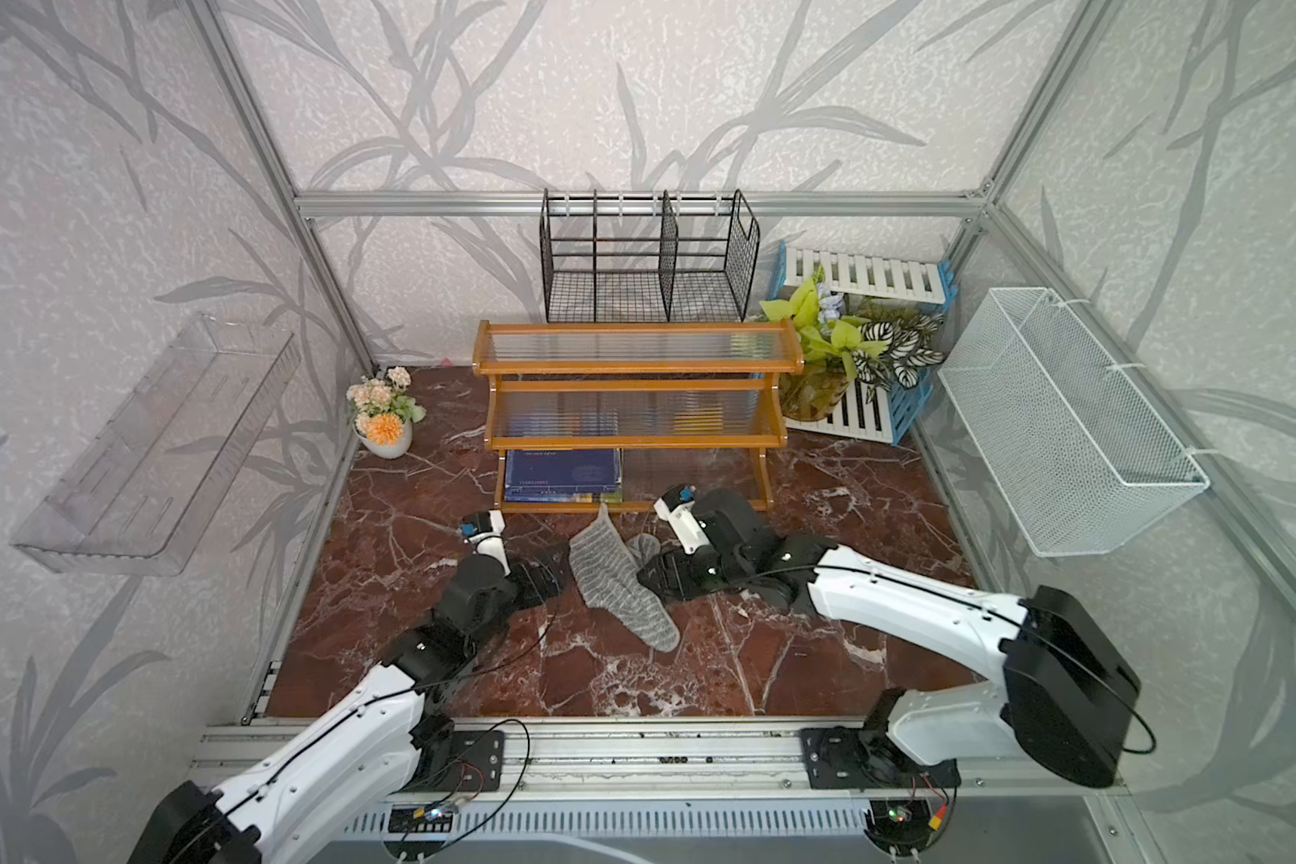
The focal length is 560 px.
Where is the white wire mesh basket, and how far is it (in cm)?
(1094, 448), 63.1 cm
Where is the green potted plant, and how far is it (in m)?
(841, 347), 0.924 m
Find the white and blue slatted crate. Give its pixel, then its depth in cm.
(928, 289), 97.4 cm
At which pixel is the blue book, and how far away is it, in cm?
(594, 477), 99.5 cm
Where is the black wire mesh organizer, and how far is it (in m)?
(607, 259), 1.073 m
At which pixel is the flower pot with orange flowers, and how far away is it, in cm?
(384, 415), 99.5 cm
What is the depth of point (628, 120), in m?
0.879
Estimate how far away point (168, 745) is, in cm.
71.8
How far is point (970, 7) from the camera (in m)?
0.765
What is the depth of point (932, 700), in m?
0.603
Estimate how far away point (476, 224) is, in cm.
101.5
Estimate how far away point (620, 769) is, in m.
0.755
